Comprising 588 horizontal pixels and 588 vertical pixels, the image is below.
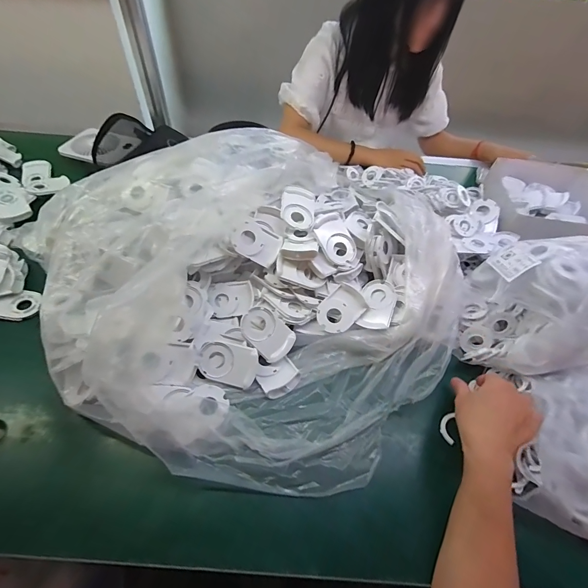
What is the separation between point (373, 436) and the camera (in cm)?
42.9

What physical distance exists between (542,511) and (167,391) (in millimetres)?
471

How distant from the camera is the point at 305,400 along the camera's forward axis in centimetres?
45.5

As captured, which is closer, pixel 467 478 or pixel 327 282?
pixel 467 478

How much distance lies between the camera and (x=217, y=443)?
0.404 meters

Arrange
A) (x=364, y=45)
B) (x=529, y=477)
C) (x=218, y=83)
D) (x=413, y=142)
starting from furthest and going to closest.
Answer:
(x=218, y=83)
(x=413, y=142)
(x=364, y=45)
(x=529, y=477)

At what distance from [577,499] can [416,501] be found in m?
0.178

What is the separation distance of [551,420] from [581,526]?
113mm

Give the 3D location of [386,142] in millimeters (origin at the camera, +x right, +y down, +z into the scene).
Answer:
(307, -502, 1068)

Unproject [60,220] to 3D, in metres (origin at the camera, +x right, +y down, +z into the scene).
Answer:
(-0.381, -0.120, 0.524)

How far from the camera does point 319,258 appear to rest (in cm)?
51.3

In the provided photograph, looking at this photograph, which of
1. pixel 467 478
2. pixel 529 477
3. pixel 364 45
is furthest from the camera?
pixel 364 45

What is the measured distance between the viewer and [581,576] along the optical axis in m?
0.424

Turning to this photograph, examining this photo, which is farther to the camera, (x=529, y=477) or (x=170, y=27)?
(x=170, y=27)

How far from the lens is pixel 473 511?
1.111 ft

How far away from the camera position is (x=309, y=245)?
1.694 feet

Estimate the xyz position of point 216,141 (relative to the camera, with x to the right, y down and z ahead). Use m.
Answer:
(-0.148, -0.290, 0.613)

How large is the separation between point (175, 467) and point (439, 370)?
345 mm

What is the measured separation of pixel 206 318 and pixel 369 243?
0.290 m

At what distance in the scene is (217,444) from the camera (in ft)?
1.323

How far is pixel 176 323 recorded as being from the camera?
17.91 inches

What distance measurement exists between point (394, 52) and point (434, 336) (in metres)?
0.720

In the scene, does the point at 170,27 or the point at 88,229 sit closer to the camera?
the point at 88,229
